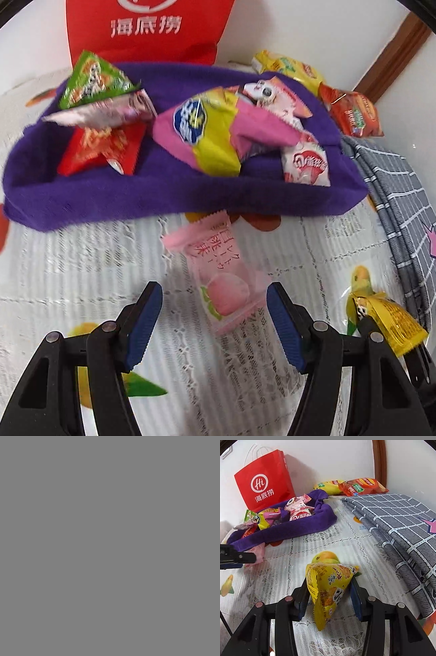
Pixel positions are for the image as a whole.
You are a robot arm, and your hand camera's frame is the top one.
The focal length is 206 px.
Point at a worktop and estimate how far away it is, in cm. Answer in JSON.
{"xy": [49, 267], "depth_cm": 11.5}
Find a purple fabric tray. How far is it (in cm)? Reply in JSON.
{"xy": [151, 198], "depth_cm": 12.6}
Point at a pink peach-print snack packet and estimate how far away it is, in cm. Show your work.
Position in the image: (218, 267)
Endpoints: (193, 222), (249, 316)
Size in pixels = sqrt((249 - 193)^2 + (316 - 222)^2) = 109 px
Real size: about 7.3 cm
Distance = focal length * real size / size in pixels = 206 * 7.3 / 109 = 13.8 cm
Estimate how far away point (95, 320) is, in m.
0.11
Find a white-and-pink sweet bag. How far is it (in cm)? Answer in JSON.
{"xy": [306, 162], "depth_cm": 18.3}
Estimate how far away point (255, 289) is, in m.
0.13
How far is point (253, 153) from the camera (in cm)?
16.6
